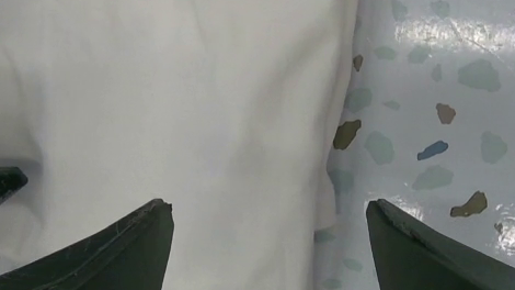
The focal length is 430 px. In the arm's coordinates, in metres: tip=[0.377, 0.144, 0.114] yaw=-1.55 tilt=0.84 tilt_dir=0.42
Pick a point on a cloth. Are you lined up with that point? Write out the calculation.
Cloth: pixel (155, 52)
Where the gripper would land if lowered vertically: (342, 169)
Error right in the picture ≈ -0.107 m
Error up in the picture ≈ 0.066 m
Picture right, in the arm's axes = (cos(yaw), sin(yaw)) = (cos(-1.55), sin(-1.55)) = (0.021, -1.000)
Picture up, in the arm's axes = (-sin(yaw), cos(yaw)) = (1.000, 0.021)
Move = error right × picture right + error up × picture up = -0.107 × (0.021, -1.000) + 0.066 × (1.000, 0.021) = (0.064, 0.108) m
Goal = tip + move = (0.377, 0.144) + (0.064, 0.108) = (0.441, 0.252) m
Distance to move = √(0.064² + 0.108²) = 0.126 m
Lined up (within 0.02 m)? 0.126 ≥ 0.02, so no
